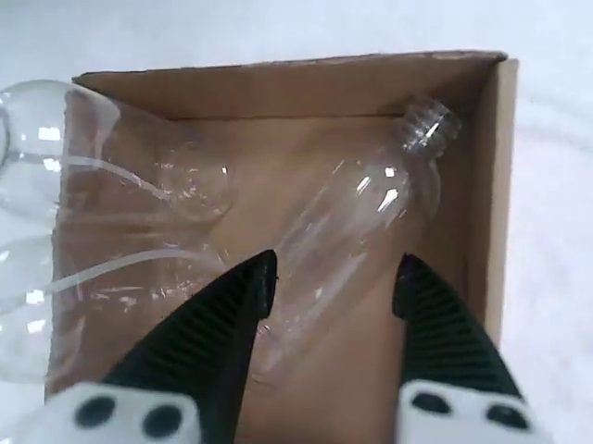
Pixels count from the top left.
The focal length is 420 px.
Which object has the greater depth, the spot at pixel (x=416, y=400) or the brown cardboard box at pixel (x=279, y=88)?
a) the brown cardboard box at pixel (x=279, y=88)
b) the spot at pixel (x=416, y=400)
a

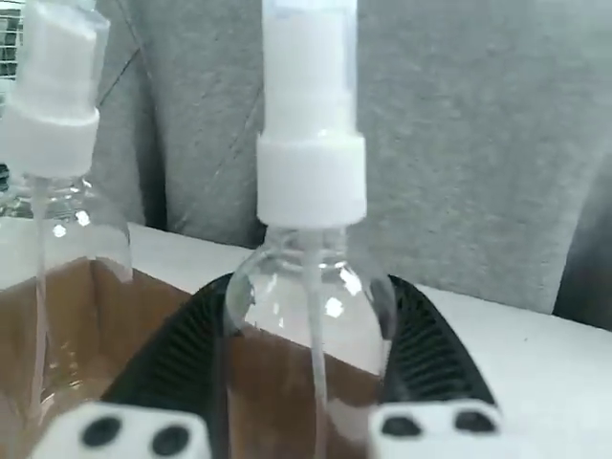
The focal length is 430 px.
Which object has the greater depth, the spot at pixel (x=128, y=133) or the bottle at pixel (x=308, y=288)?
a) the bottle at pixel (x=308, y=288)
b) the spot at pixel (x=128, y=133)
b

